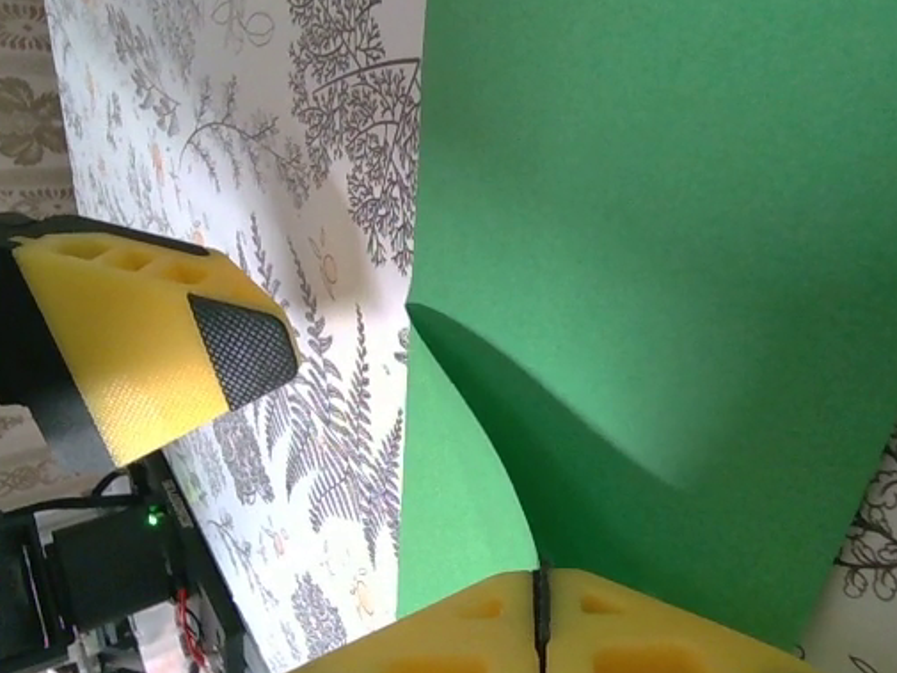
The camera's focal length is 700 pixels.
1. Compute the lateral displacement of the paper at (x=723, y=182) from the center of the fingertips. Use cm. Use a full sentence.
The lateral shift required before the jaws line up with the paper at (x=723, y=182) is 2.2 cm to the right.
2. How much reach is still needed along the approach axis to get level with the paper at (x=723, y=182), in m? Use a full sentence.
The remaining forward travel before the fingers are even with the paper at (x=723, y=182) is 0.014 m.
